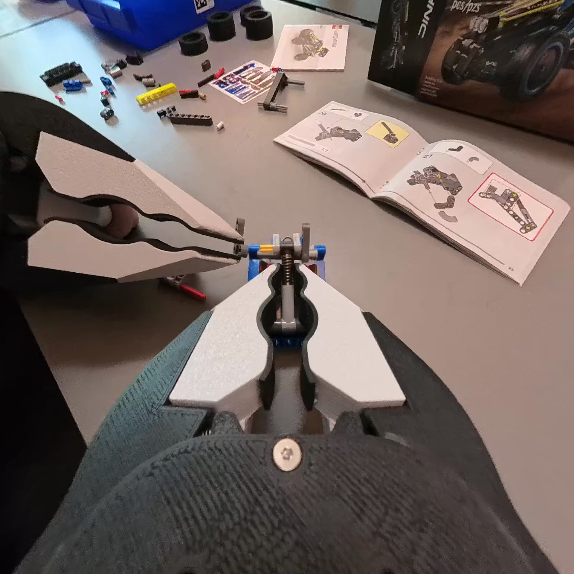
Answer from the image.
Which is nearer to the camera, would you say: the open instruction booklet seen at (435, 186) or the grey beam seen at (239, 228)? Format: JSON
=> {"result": "grey beam"}
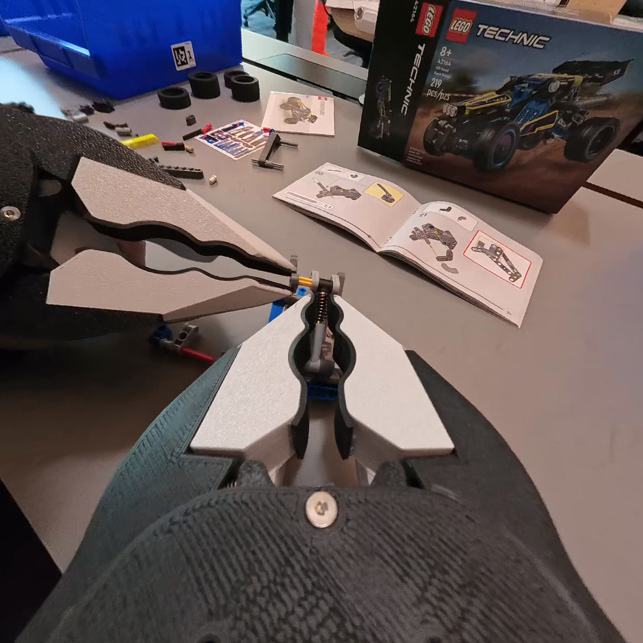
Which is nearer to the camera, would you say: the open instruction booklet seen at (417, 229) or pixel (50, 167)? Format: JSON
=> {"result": "pixel (50, 167)"}
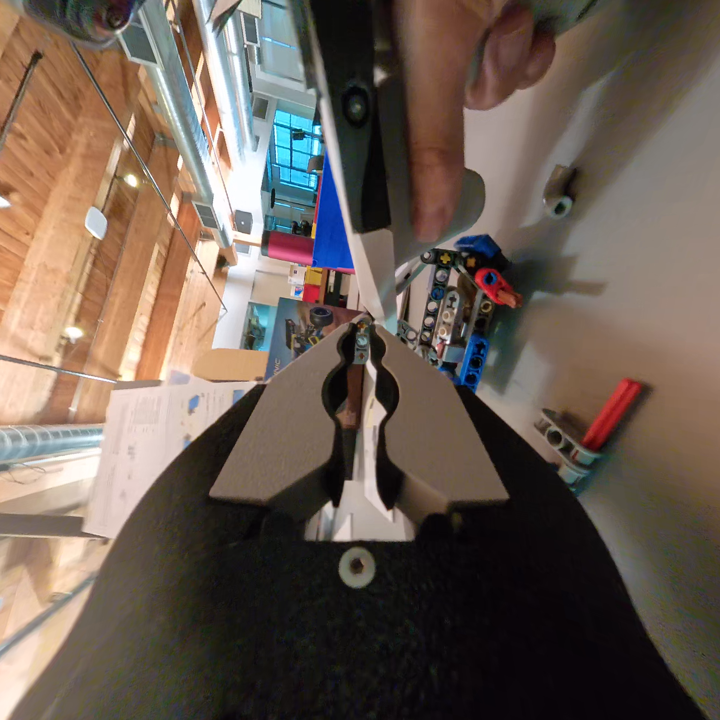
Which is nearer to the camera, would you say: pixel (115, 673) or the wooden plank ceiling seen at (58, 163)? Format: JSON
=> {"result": "pixel (115, 673)"}
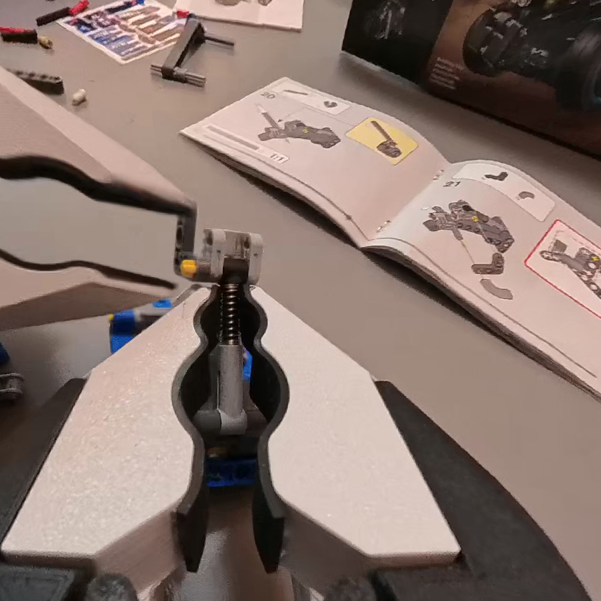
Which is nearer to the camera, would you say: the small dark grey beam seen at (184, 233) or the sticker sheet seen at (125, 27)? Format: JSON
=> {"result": "small dark grey beam"}
